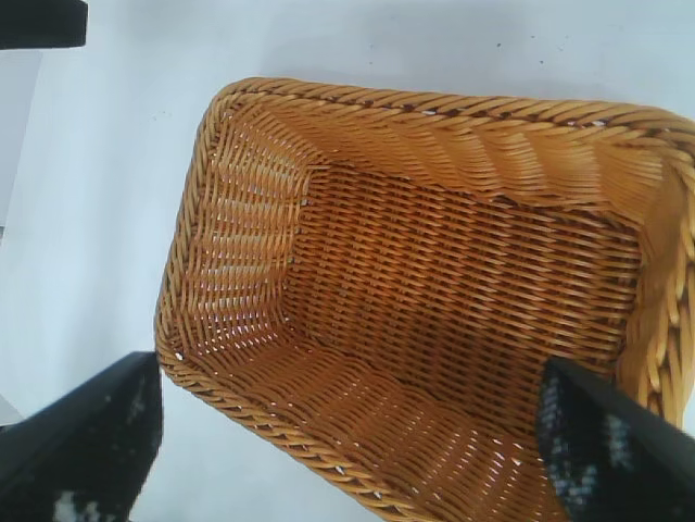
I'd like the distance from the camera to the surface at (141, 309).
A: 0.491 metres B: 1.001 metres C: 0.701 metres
A
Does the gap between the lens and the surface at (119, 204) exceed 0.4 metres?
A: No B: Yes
B
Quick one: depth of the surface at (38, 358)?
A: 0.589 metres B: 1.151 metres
A
